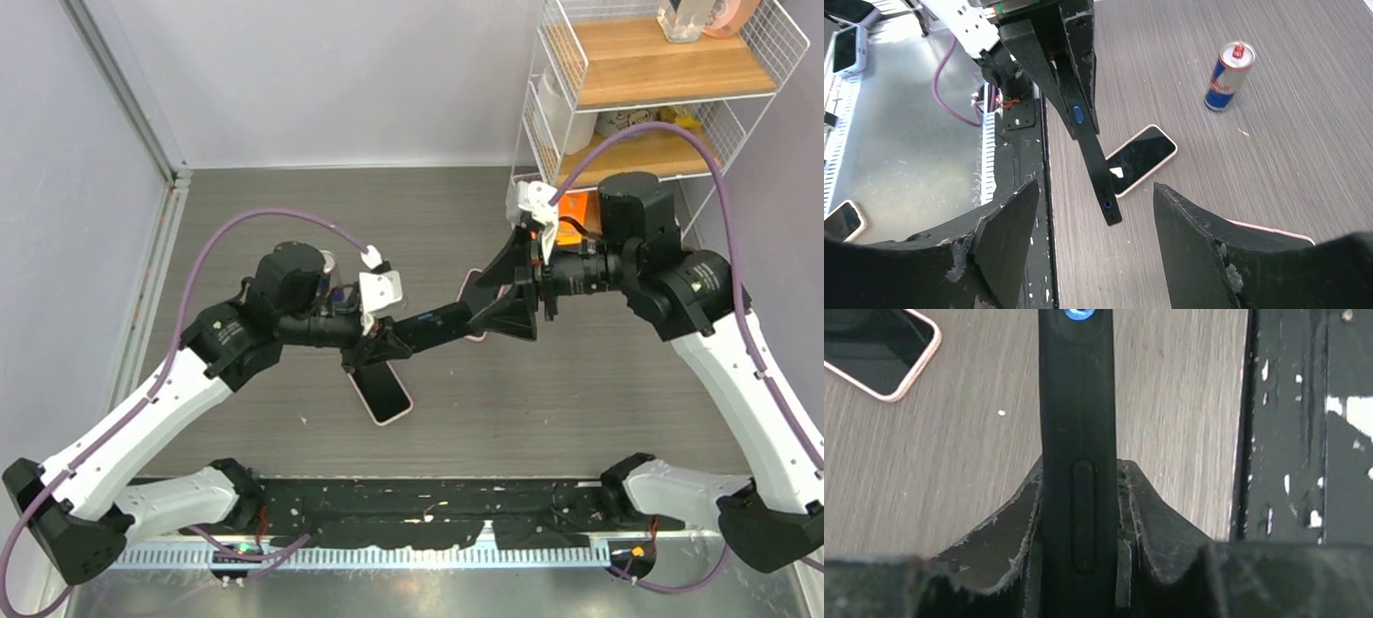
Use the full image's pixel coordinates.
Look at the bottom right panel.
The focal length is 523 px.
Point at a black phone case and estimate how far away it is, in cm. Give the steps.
Position in the image: (1076, 328)
Edges: (1040, 400), (1115, 400)
Span in pixels = 1115 - 1040 = 75 px
True span: about 1.2 cm
Distance = focal length * true span / span in pixels = 523 * 1.2 / 75 = 8.4 cm
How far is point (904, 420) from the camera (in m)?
0.416
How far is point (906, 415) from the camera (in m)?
0.417
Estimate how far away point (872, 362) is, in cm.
42.0
